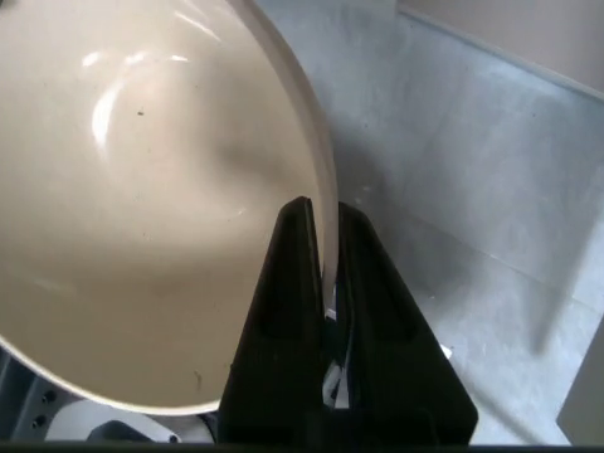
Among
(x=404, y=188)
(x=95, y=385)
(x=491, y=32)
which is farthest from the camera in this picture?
(x=404, y=188)

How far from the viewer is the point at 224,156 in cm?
15.9

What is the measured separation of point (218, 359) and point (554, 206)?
0.651 meters

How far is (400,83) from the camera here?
0.661 meters

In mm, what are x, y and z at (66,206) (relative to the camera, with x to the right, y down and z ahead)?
(-97, -8, 167)

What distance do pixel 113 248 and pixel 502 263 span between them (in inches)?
25.20

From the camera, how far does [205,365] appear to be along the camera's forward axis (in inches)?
5.66

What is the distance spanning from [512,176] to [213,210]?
607 millimetres

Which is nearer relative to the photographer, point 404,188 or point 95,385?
point 95,385

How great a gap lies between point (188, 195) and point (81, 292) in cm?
5.8

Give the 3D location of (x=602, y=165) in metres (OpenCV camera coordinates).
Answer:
(0.443, -0.090, 0.618)

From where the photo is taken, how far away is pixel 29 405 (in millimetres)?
370

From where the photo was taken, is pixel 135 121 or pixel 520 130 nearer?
pixel 135 121

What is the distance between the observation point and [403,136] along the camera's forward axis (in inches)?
26.51

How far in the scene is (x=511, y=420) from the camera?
2.291ft

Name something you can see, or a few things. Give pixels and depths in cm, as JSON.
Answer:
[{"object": "bowl", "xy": [105, 214], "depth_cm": 17.0}]

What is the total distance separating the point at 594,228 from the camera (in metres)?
0.632

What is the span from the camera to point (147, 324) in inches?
6.22
